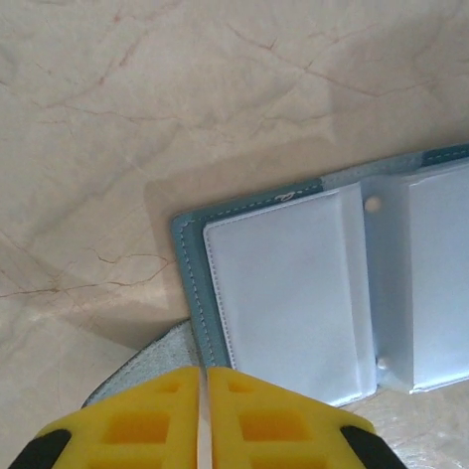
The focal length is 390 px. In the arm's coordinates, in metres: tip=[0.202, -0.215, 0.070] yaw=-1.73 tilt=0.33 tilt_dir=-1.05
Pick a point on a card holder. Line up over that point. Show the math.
Card holder: pixel (322, 297)
Spot straight below the gripper: (165, 299)
Offset right in the picture ≈ 0.059 m
Offset up in the picture ≈ -0.002 m
Picture right, in the arm's axes = (cos(yaw), sin(yaw)) = (cos(-1.73), sin(-1.73)) = (-0.159, -0.987)
Picture up, in the arm's axes = (-sin(yaw), cos(yaw)) = (0.987, -0.159)
Move = offset right × picture right + offset up × picture up = 0.059 × (-0.159, -0.987) + (-0.002) × (0.987, -0.159) = (-0.011, -0.058) m
Goal = tip + move = (0.202, -0.215) + (-0.011, -0.058) = (0.191, -0.273) m
Distance to move = √((-0.011)² + (-0.058)²) = 0.059 m
Lined up already (within 0.02 m)? 0.059 ≥ 0.02, so no
